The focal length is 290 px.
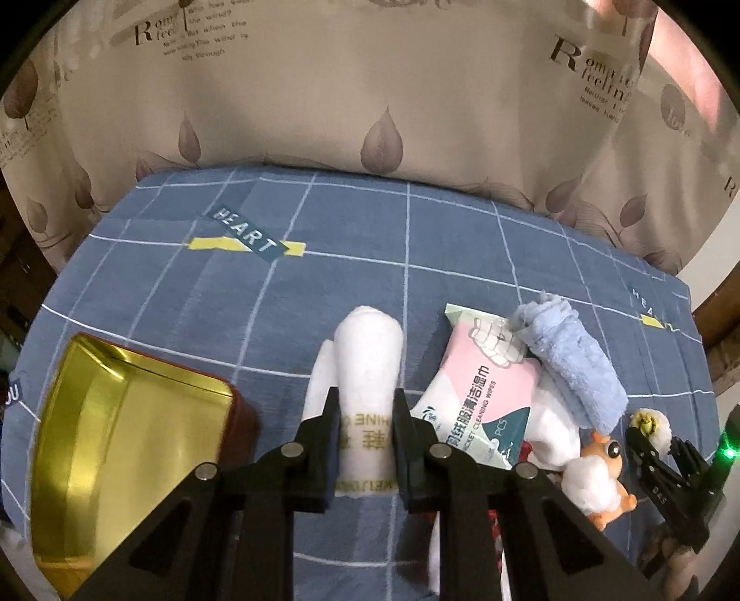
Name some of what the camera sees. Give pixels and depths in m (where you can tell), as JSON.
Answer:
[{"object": "open gold-lined red tin box", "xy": [120, 444]}, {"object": "beige curtain", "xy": [370, 93], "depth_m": 0.245}]

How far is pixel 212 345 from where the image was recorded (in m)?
0.203

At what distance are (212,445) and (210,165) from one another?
384 millimetres

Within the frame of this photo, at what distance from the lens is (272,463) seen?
67 mm

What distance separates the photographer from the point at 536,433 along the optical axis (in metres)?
0.154

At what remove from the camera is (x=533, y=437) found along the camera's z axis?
0.155 metres

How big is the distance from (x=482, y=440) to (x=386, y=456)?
0.275 ft

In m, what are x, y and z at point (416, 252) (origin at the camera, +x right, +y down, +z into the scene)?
(0.052, -0.067, 0.278)

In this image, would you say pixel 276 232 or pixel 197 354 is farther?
pixel 276 232

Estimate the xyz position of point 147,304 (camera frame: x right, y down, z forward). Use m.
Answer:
(-0.212, -0.013, 0.216)

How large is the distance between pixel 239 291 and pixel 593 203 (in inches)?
20.13

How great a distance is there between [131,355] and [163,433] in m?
0.062

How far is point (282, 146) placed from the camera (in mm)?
306

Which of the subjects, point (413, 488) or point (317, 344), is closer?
point (413, 488)

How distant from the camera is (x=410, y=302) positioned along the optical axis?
0.799 feet

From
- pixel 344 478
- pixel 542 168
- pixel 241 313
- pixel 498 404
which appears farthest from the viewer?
pixel 542 168

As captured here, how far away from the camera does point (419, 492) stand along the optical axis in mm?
63

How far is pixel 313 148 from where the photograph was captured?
0.306 m
